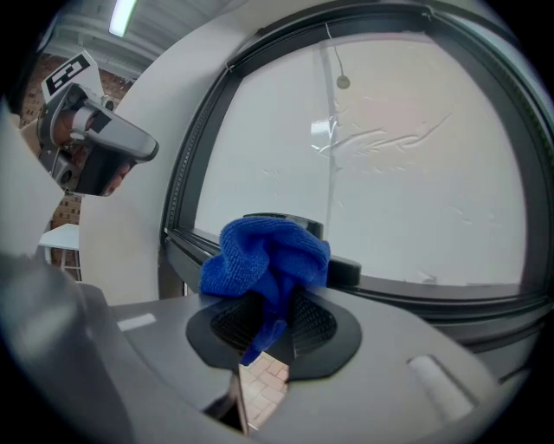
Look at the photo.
**Question:** How far off is the surface at (x=280, y=113) from whoever took this picture?
**Answer:** Approximately 259 millimetres.

**Question:** Find the distance between the surface at (x=252, y=208) and the camera.
**Answer:** Approximately 259 millimetres.

**Question:** How far away does the surface at (x=287, y=133) sit from the point where this was shot?
**Answer:** Approximately 238 millimetres.

**Question:** which is deeper the surface at (x=347, y=250) or the surface at (x=216, y=303)
**Answer:** The surface at (x=347, y=250).

**Question:** Say which is more distant from the camera: the surface at (x=393, y=197) or the surface at (x=253, y=153).
**Answer:** The surface at (x=253, y=153).

**Question:** Measure the surface at (x=393, y=197) to the surface at (x=347, y=250), straight line.
**Answer:** Approximately 93 millimetres.

**Question:** Measure the straight-line distance from the surface at (x=253, y=153) to the surface at (x=287, y=133).
**Answer:** Approximately 92 millimetres.

